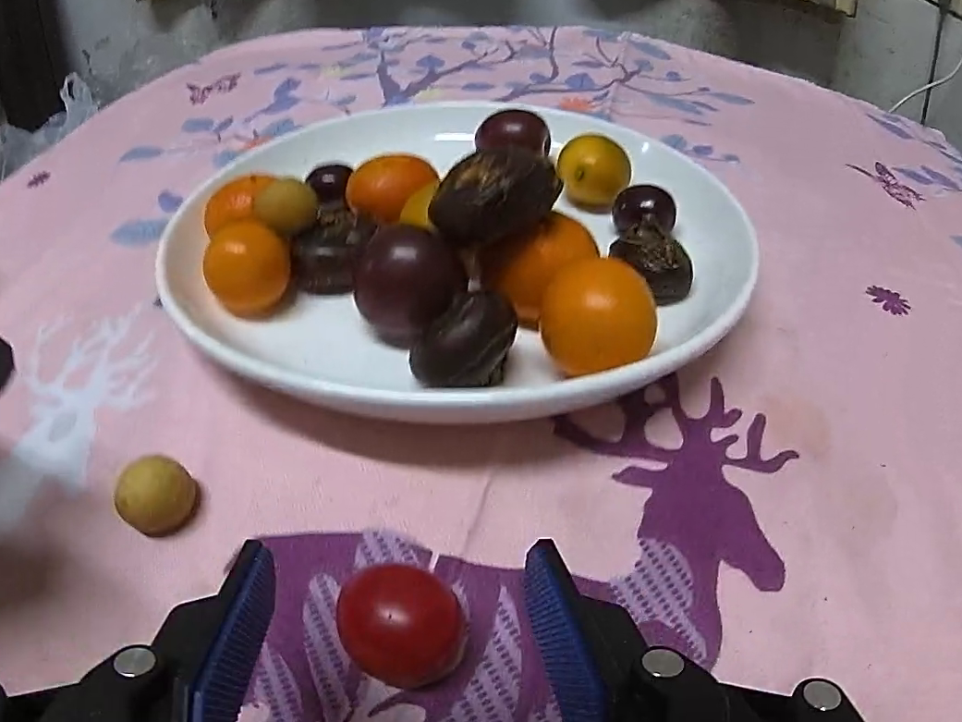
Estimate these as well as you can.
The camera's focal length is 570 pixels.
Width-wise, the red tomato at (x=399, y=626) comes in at 0.031 metres.
